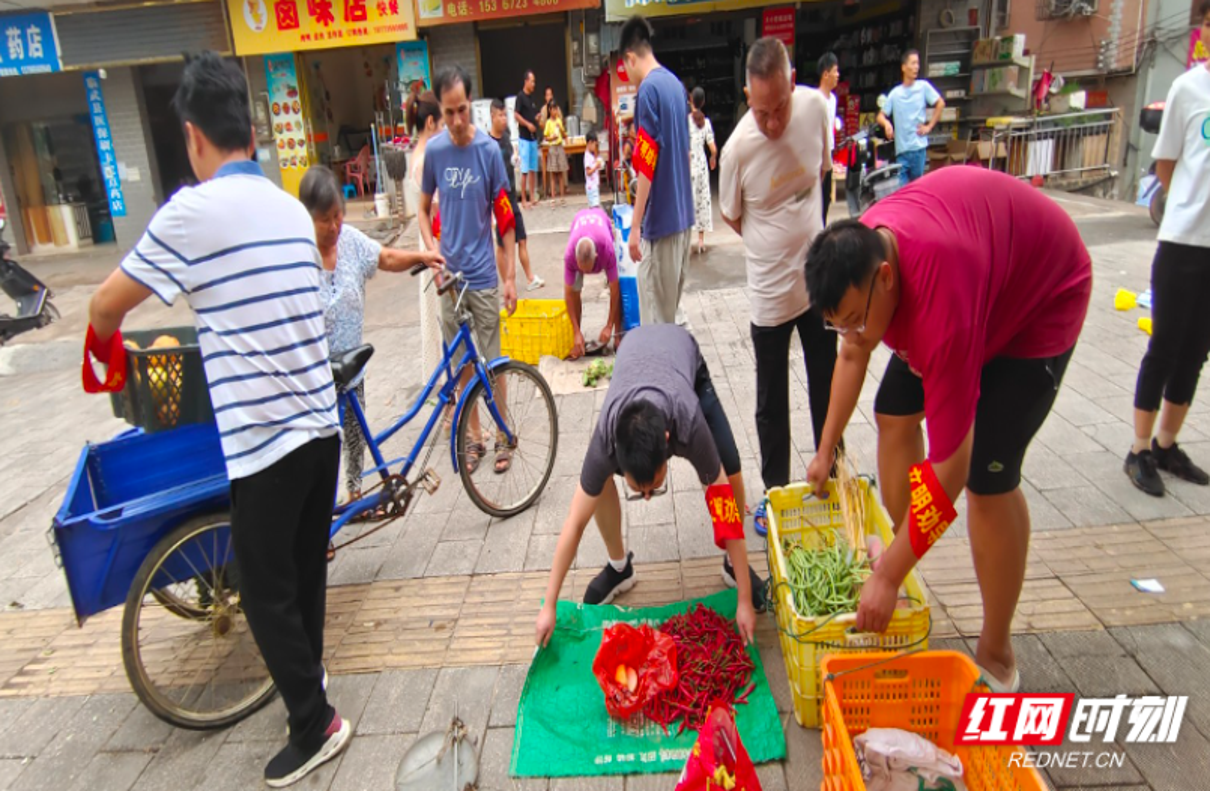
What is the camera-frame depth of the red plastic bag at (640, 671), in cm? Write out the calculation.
Edge pixels: (626, 622), (626, 721)
True size parallel to the image plane ≈ 33.3 cm
Apparent size = 721 − 622 = 99 px
Focal length ≈ 800 px
Depth = focal length × true size / apparent size = 800 × 33.3 / 99 = 269.1 cm
